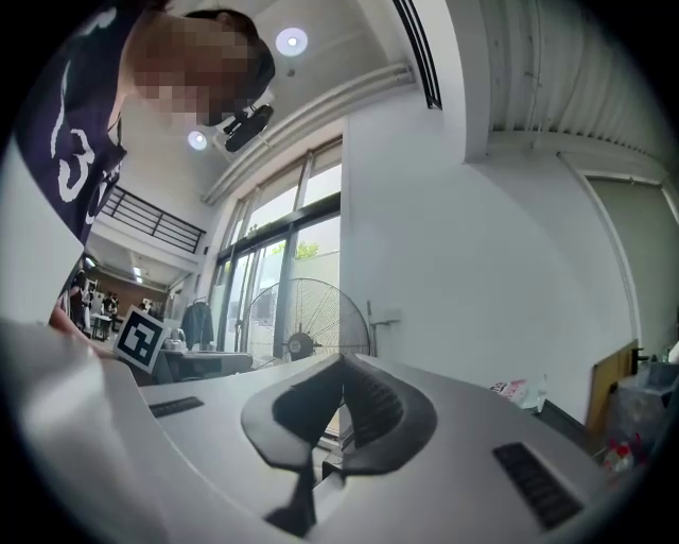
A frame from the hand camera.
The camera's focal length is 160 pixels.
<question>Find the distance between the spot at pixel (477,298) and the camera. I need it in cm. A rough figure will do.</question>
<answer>81 centimetres</answer>
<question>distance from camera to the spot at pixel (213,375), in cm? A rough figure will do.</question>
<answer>15 centimetres</answer>
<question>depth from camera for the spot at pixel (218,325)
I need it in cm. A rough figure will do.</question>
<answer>265 centimetres</answer>
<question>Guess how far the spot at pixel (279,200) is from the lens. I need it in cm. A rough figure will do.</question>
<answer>294 centimetres</answer>
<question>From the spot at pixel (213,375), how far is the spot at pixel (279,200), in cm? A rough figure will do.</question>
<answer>338 centimetres</answer>
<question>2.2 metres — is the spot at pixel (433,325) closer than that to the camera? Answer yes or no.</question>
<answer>Yes</answer>
